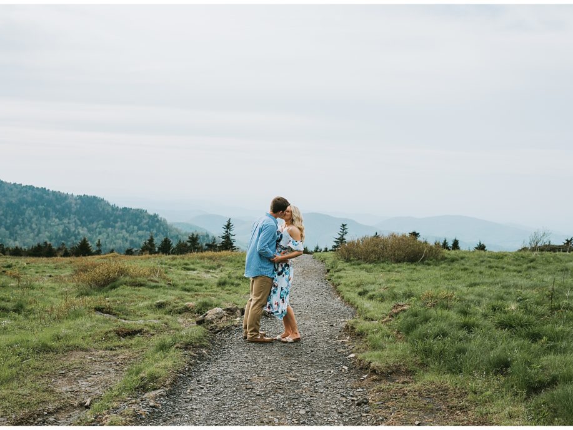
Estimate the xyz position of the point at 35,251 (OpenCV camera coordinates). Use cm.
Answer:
(-2680, 392, 4781)

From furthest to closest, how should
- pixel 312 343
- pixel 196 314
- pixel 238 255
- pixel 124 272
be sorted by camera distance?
pixel 238 255 → pixel 124 272 → pixel 196 314 → pixel 312 343

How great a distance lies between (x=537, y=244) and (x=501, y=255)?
6433 mm

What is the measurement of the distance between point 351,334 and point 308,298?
480 centimetres

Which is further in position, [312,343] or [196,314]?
[196,314]

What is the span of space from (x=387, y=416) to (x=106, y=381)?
14.2ft

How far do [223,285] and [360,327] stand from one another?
7422mm

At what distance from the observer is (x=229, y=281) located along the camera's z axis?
54.1 feet

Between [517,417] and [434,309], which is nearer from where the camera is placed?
[517,417]

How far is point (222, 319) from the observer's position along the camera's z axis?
10728mm

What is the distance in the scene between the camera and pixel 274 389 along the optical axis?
6.74m

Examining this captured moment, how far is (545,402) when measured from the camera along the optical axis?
18.2 feet

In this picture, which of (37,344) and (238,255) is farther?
(238,255)

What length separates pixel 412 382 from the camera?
22.4 ft

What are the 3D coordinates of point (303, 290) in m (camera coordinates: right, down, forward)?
(0.63, 2.72, 16.19)

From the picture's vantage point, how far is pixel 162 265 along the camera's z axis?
21.2 meters

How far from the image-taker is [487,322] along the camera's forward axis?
8.58m

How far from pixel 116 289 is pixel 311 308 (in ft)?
20.4

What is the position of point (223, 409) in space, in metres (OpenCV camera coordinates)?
(-0.85, 2.63, 6.08)

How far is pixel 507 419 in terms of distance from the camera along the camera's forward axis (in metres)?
5.35

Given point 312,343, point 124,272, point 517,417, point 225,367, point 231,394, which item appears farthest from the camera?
point 124,272

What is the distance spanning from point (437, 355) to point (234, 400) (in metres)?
3.44

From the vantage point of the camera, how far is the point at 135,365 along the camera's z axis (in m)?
7.66
